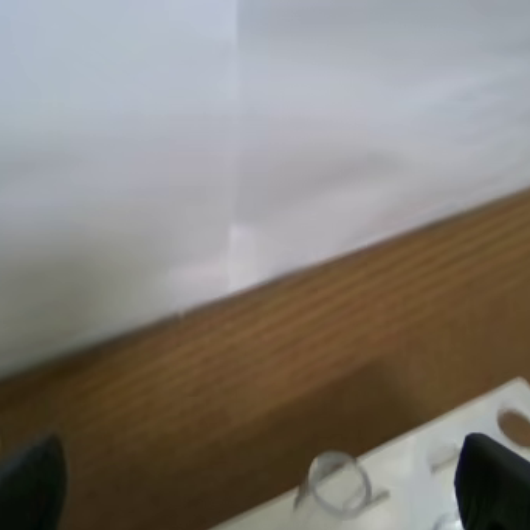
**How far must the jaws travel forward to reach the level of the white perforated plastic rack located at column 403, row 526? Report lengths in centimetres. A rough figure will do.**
4 cm.

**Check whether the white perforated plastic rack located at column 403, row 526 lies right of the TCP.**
Yes.

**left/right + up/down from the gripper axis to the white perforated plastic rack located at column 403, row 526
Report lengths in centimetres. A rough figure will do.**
Right: 4 cm / down: 6 cm.

